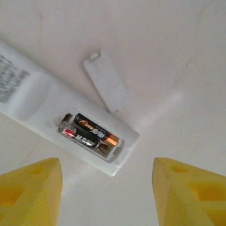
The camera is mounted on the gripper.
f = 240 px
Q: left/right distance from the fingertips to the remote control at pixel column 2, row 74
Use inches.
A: Probably 3.2 in left.
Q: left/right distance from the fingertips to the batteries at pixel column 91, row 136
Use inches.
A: Probably 0.5 in left.
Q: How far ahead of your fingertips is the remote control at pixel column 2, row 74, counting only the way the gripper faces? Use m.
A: Roughly 0.097 m ahead of the tips.
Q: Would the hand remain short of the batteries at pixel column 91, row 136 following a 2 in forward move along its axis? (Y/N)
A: Y
